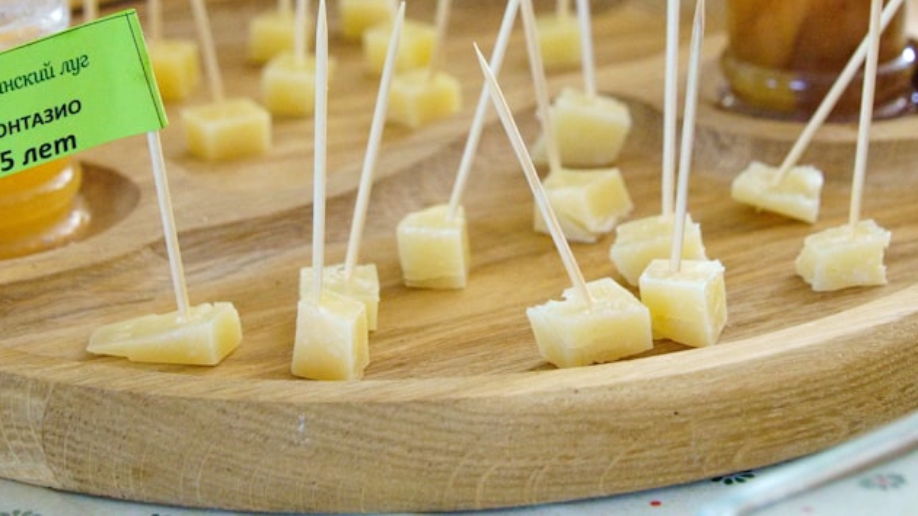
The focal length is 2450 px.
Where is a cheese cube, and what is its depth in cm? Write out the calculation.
Location: (172, 335)
Endpoints: (88, 344), (242, 330)
Size in pixels = √((242 - 88)² + (344 - 330)²) = 155 px
True size ≈ 2.9 cm
Depth = focal length × true size / size in pixels = 2450 × 2.9 / 155 = 45.8 cm
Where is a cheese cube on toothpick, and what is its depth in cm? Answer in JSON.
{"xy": [857, 235], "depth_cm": 48.3}
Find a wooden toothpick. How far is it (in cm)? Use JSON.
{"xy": [319, 143], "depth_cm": 44.9}
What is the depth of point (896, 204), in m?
0.525
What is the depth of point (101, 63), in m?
0.455
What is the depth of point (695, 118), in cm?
55.7
